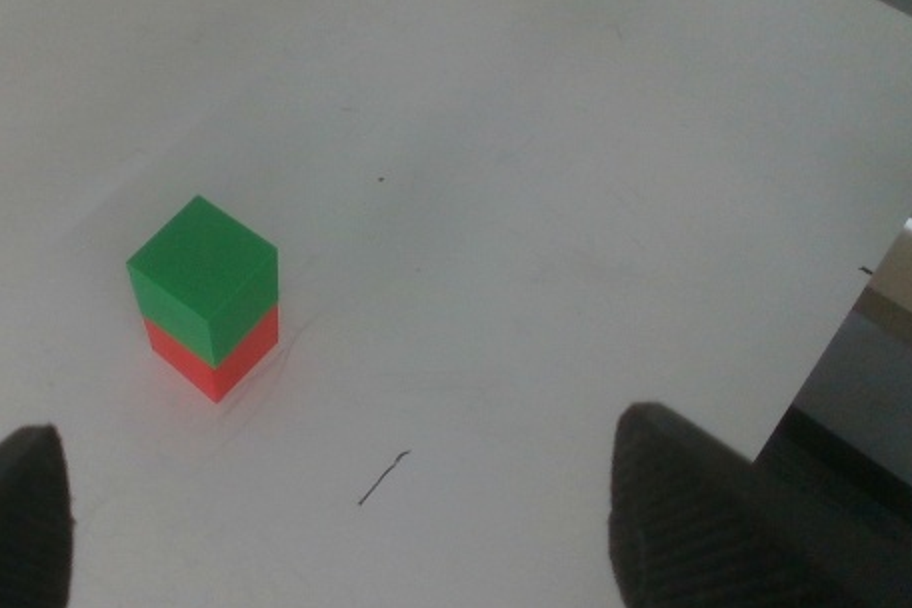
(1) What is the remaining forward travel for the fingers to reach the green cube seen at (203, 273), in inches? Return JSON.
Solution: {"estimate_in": 11.2}
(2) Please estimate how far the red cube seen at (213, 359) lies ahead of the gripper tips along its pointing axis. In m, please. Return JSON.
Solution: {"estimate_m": 0.296}
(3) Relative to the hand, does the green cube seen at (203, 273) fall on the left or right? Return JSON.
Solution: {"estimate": "left"}
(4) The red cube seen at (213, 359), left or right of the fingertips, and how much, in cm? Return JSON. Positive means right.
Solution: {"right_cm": -5.6}
